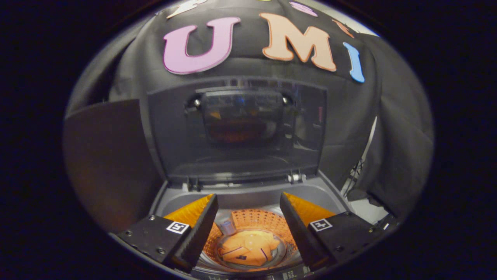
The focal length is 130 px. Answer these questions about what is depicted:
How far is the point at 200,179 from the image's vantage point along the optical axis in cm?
23.5

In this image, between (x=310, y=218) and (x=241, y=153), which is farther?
(x=241, y=153)

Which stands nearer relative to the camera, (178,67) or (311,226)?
(311,226)

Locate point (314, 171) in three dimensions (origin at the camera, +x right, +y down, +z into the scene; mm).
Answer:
(137, 66, 248)

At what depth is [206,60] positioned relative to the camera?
30.7 centimetres

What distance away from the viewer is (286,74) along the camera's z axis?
1.200ft

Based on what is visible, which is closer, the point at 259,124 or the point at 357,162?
the point at 259,124

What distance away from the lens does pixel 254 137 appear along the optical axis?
0.23 metres

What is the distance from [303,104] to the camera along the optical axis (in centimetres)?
22.5

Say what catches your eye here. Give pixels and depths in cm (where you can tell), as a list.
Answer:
- grey top-loading washing machine [248,194]: 21.3 cm
- orange garment [248,251]
- glass lid [237,128]
- dark brown panel [104,155]

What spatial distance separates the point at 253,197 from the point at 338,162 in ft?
2.14

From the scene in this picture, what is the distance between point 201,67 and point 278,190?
0.45m

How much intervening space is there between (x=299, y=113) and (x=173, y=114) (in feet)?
0.79

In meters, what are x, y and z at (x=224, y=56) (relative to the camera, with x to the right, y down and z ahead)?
(-0.086, -0.327, 0.308)

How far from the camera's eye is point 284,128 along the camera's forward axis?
237 millimetres

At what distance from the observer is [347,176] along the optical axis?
28.51 inches

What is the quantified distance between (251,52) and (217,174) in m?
0.42

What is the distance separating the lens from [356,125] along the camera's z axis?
1.660 feet
